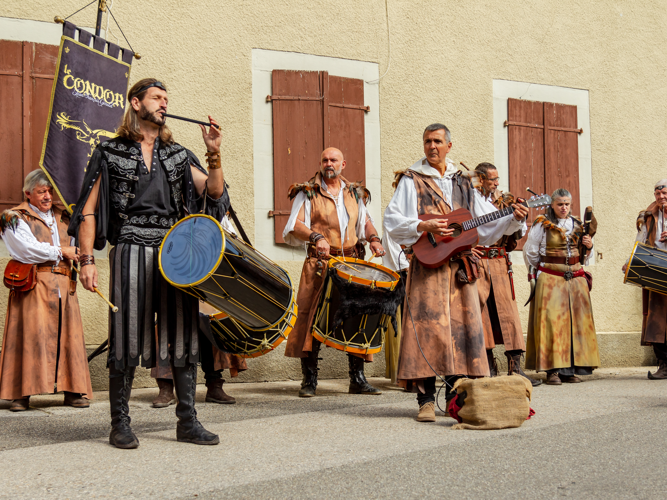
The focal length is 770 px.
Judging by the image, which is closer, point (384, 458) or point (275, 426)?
point (384, 458)

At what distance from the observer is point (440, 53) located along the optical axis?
30.0ft

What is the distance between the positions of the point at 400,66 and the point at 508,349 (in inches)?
139

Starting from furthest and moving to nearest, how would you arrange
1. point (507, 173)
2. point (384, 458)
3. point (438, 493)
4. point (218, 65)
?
point (507, 173) → point (218, 65) → point (384, 458) → point (438, 493)

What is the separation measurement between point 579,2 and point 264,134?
482cm

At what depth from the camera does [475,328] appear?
206 inches

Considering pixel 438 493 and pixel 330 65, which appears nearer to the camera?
pixel 438 493

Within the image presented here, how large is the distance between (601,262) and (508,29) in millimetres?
3193

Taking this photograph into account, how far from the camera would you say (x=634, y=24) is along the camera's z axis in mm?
10418

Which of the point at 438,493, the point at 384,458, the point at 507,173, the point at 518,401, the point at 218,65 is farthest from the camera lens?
the point at 507,173

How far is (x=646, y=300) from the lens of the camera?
329 inches

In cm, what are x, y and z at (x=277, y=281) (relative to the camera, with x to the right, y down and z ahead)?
(-32, 18, 442)

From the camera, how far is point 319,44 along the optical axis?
27.6ft

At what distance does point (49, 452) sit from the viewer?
3.97 metres

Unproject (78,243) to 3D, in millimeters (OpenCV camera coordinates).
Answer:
(-1555, -42, 4672)

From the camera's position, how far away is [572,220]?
788 cm

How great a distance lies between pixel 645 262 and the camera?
766 centimetres

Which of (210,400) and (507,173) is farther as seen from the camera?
(507,173)

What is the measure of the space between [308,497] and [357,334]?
324 centimetres

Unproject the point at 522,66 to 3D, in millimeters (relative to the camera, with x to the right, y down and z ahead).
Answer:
(2351, -2285, 9669)

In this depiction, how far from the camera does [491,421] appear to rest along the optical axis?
4635 millimetres

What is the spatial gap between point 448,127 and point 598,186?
2347mm

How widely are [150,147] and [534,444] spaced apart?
265 centimetres
